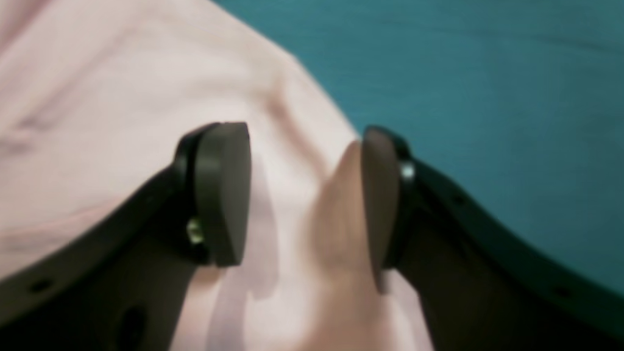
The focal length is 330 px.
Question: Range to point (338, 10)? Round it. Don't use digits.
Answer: Five inches.

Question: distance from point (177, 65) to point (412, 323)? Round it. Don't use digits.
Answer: Five inches.

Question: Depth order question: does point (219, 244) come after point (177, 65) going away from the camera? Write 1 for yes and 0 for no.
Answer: 0

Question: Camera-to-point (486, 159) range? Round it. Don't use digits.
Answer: Five inches.

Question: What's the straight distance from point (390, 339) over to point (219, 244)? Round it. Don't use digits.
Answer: Three inches.

